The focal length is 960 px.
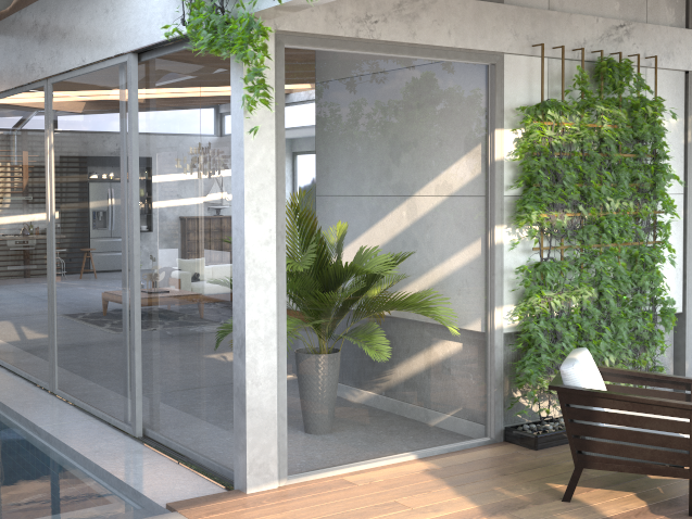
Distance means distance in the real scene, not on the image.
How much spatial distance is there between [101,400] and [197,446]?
4.82ft

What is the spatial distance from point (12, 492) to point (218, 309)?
1663 mm

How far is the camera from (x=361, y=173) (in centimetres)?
594

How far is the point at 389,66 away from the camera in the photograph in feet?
19.7

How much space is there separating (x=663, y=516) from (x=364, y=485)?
1636mm

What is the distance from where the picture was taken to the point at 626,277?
281 inches

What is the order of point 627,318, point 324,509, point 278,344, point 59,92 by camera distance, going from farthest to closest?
1. point 59,92
2. point 627,318
3. point 278,344
4. point 324,509

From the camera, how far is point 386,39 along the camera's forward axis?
592 centimetres

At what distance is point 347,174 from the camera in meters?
5.87

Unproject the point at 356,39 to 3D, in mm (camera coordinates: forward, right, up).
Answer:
(5810, 65, 1334)

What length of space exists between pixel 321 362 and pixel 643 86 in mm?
3176

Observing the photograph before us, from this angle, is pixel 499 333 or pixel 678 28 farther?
pixel 678 28

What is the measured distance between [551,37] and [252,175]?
2595 millimetres

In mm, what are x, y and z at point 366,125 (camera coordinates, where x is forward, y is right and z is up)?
(5937, 126, 829)

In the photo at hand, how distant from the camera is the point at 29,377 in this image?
883cm

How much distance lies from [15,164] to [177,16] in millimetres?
3688

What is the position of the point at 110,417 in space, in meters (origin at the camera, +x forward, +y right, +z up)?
(7.22, -1.78, -1.19)

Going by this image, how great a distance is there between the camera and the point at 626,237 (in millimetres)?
7067

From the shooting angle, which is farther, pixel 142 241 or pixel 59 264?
pixel 59 264

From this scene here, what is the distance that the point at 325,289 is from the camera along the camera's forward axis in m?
5.83

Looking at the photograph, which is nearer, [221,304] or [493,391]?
[221,304]

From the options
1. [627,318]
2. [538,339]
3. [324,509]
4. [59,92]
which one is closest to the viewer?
[324,509]

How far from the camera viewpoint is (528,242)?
6779mm
